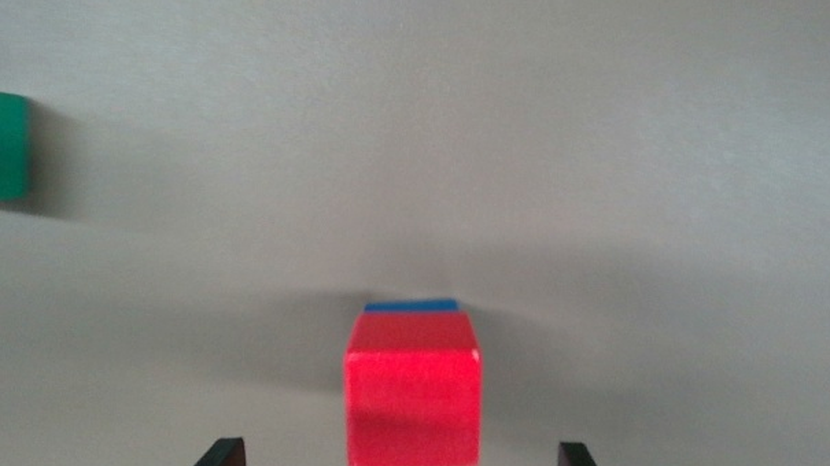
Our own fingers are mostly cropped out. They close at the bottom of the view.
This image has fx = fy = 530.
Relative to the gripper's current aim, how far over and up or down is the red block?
0.0 cm right, then 1.6 cm up

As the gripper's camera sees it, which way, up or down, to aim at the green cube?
up

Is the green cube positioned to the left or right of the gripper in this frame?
left

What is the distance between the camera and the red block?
20.5 cm

